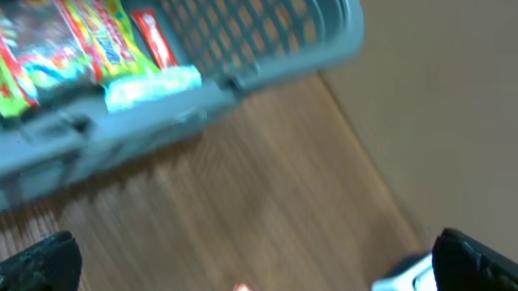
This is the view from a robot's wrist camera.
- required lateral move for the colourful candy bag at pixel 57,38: Left.
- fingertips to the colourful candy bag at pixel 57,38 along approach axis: 12.4 inches.
